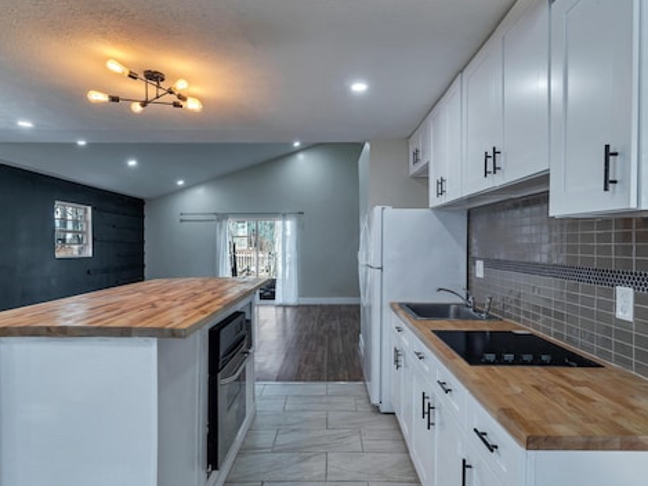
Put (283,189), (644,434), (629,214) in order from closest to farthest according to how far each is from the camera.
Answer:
(644,434)
(629,214)
(283,189)

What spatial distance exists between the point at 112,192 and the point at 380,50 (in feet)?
25.1

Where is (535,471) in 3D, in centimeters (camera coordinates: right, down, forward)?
(51, 55, 103)

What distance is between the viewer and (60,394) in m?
1.44

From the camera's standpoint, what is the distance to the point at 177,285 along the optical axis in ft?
9.55

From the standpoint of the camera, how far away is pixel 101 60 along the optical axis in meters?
2.26

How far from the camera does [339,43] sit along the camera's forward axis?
80.2 inches

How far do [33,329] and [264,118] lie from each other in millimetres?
2293

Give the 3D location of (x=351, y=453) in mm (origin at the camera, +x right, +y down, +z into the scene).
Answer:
(172, 1312, 2646)

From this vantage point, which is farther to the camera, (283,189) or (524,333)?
(283,189)

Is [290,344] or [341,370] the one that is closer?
[341,370]

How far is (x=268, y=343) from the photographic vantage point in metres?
5.63

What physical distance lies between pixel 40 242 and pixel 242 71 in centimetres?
511

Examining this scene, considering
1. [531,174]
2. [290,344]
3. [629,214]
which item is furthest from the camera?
[290,344]

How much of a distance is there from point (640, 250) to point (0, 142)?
520 centimetres

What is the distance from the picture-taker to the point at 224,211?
9.36 metres

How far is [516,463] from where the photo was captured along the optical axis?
3.51 ft

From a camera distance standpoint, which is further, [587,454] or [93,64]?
[93,64]

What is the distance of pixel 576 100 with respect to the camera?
125 cm

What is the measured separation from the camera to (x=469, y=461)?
1.40m

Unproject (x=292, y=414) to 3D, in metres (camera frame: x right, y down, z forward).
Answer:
(-0.24, 1.31, 3.23)

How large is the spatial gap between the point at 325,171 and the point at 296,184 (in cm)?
68

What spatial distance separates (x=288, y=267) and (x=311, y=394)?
5636mm
